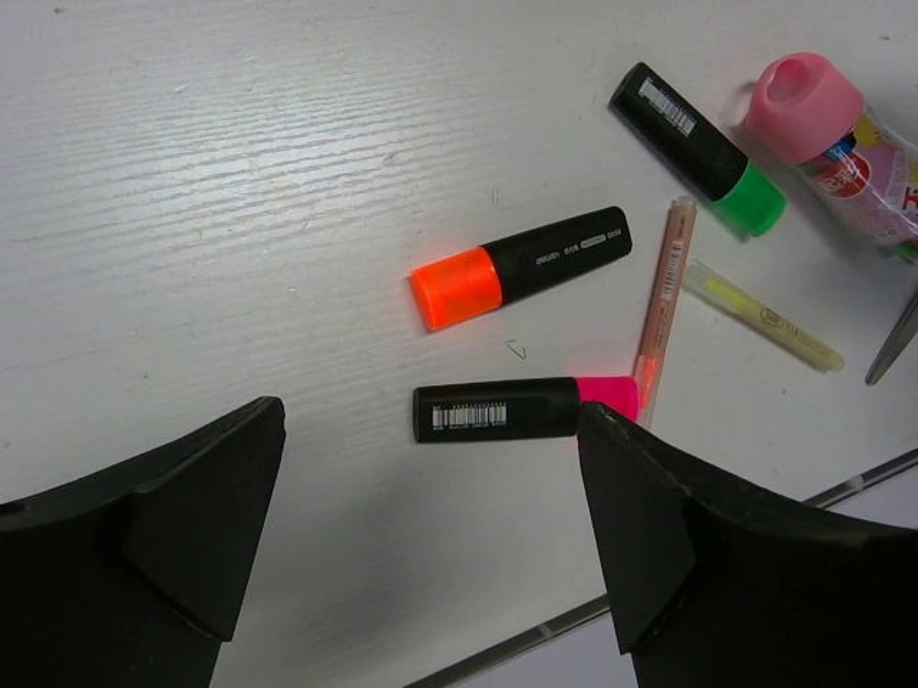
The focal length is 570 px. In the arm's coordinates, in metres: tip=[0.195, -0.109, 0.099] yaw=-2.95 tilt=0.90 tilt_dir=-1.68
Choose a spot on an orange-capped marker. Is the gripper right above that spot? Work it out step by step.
Orange-capped marker: at (485, 278)
Going straight down, the gripper lands at: (360, 381)
Offset right in the image ≈ 0.048 m
Offset up in the image ≈ 0.043 m
Image right, in the arm's axes = (cos(yaw), sin(yaw)) = (cos(-2.95), sin(-2.95)) = (-0.982, -0.190)
Image up, in the arm's axes = (-sin(yaw), cos(yaw)) = (0.190, -0.982)
Move = offset right × image right + offset up × image up = 0.048 × (-0.982, -0.190) + 0.043 × (0.190, -0.982) = (-0.039, -0.051) m
New position = tip + move = (0.195, -0.109) + (-0.039, -0.051) = (0.156, -0.160) m
Length of the move = √((-0.039)² + (-0.051)²) = 0.064 m
Lined up (within 0.02 m)? 0.064 ≥ 0.02, so no
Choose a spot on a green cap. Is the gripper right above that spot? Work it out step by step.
Green cap: at (753, 204)
Going straight down, the gripper lands at: (360, 381)
Offset right in the image ≈ 0.192 m
Offset up in the image ≈ 0.084 m
Image right, in the arm's axes = (cos(yaw), sin(yaw)) = (cos(-2.95), sin(-2.95)) = (-0.982, -0.190)
Image up, in the arm's axes = (-sin(yaw), cos(yaw)) = (0.190, -0.982)
Move = offset right × image right + offset up × image up = 0.192 × (-0.982, -0.190) + 0.084 × (0.190, -0.982) = (-0.173, -0.119) m
New position = tip + move = (0.195, -0.109) + (-0.173, -0.119) = (0.022, -0.228) m
Length of the move = √((-0.173)² + (-0.119)²) = 0.210 m
Lined up (within 0.02 m)? 0.210 ≥ 0.02, so no
